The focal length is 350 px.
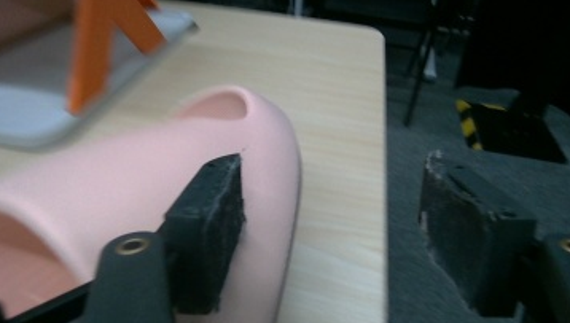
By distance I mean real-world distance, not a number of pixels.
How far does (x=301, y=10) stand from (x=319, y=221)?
1.996 metres

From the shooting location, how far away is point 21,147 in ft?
0.806

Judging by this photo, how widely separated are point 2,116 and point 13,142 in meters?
0.027

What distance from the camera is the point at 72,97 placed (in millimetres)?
256

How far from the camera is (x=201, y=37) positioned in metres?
0.405

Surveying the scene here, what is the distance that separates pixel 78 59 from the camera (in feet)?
0.834

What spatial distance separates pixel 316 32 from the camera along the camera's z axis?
0.433m

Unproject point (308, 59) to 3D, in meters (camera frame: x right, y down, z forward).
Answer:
(0.025, -0.111, 0.374)

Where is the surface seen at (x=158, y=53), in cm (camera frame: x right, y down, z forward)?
(-12.8, -11.0, 35.4)

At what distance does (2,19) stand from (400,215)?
3.183 feet

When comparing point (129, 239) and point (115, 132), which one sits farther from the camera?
point (115, 132)

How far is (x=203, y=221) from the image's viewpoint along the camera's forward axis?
70mm

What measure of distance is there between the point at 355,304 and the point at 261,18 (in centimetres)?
39.2

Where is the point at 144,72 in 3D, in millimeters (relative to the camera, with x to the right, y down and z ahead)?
(-134, -85, 335)

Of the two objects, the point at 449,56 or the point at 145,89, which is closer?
the point at 145,89

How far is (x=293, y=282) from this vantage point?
18.1 cm

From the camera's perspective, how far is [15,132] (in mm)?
241

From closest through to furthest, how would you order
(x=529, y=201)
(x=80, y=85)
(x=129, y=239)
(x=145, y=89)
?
(x=129, y=239) → (x=80, y=85) → (x=145, y=89) → (x=529, y=201)

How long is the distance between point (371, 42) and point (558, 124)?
4.406ft

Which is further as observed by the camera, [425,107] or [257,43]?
[425,107]

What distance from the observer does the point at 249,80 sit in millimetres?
335

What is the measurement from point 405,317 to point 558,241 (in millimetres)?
862

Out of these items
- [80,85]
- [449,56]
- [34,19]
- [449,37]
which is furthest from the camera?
[449,37]
